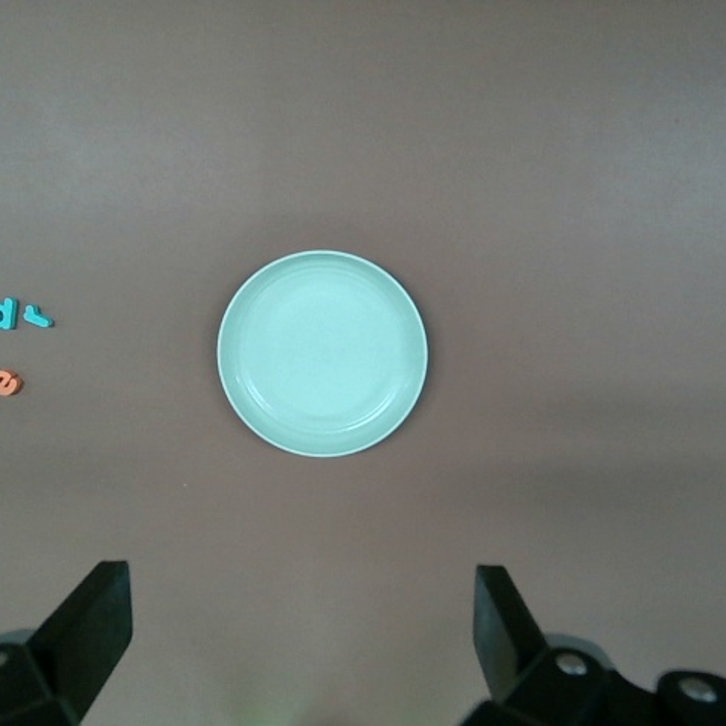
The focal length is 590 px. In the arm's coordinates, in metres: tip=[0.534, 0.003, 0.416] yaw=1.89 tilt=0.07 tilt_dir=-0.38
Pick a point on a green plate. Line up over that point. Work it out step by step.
Green plate: at (321, 351)
Where the gripper would land: (349, 356)
Error right in the image: about -0.028 m
Error up in the image: about 0.004 m
Image right, in the arm's axes = (cos(yaw), sin(yaw)) = (cos(1.89), sin(1.89)) = (-0.314, 0.949)
Image up, in the arm's axes = (-sin(yaw), cos(yaw)) = (-0.949, -0.314)
Move = error right * image right + error up * image up = -0.028 * (-0.314, 0.949) + 0.004 * (-0.949, -0.314) = (0.005, -0.028) m
New position = tip + move = (0.534, 0.003) + (0.005, -0.028) = (0.539, -0.025) m
Distance to move = sqrt(0.005^2 + (-0.028)^2) = 0.028 m
Lined up to begin with (within 0.02 m)? 0.028 >= 0.02, so no
